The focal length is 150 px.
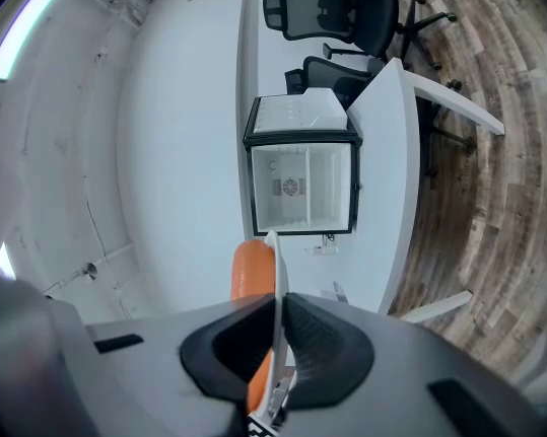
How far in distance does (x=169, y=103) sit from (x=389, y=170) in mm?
1755

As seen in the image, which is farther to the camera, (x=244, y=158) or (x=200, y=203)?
(x=200, y=203)

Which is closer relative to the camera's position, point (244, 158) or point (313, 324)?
point (313, 324)

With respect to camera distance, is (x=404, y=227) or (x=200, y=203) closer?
(x=404, y=227)

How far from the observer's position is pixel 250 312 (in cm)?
7.6

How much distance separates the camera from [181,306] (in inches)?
70.52

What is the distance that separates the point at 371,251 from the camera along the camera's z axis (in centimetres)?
51.0

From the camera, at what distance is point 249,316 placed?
0.074 metres

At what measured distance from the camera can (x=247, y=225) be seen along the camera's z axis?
4.278ft

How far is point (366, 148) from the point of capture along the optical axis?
508 millimetres

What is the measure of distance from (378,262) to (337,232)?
0.234 meters

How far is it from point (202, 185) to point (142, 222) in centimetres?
100.1

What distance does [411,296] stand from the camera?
0.948 metres

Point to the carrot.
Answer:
(251, 268)

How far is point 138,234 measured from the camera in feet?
5.091

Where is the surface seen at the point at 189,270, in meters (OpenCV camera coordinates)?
(-0.954, 0.578, 1.558)

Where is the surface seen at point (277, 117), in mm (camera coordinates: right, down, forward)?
(15, -443, 600)

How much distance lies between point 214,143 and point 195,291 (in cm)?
165.0
